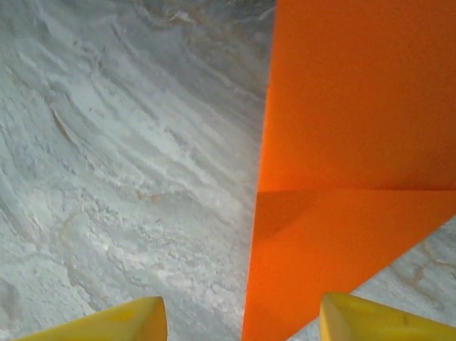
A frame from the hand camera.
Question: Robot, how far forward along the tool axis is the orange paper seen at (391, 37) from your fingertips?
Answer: 9.4 centimeters

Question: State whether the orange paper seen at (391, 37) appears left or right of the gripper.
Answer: right

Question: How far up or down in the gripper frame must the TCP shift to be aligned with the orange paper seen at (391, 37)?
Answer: up 5.9 centimeters

